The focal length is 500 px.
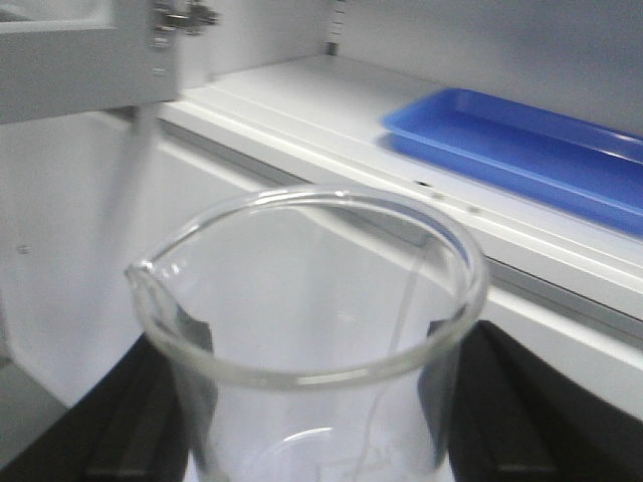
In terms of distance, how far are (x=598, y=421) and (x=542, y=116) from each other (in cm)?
72.3

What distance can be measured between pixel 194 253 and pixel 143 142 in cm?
64.3

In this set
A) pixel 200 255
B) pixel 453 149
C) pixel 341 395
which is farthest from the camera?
pixel 453 149

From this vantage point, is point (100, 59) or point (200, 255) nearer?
point (200, 255)

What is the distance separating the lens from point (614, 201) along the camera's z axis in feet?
1.553

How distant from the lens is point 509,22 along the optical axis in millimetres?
802

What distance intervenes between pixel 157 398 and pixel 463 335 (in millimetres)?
55

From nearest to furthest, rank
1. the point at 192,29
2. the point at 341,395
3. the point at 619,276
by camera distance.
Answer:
the point at 341,395 → the point at 619,276 → the point at 192,29

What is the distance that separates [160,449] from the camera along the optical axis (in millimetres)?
77

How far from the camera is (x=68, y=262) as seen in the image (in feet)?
3.173

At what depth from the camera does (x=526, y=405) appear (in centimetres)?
8.1

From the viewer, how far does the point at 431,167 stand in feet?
1.887

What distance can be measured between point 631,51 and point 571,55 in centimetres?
8.0

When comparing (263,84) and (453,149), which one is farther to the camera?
(263,84)

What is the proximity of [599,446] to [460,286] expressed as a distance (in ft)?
0.137

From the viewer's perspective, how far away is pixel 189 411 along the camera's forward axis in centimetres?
8.9

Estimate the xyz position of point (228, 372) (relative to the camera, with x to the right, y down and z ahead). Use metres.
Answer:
(-0.015, 0.025, 0.083)

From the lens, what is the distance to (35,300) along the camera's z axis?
1129 mm

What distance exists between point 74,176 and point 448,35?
2.234 feet

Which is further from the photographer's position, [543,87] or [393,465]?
[543,87]

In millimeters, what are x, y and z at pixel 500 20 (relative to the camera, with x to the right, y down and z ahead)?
(291, -330, 808)

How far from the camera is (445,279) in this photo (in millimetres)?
109

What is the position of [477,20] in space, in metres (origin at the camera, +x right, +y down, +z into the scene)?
(0.260, -0.339, 0.828)
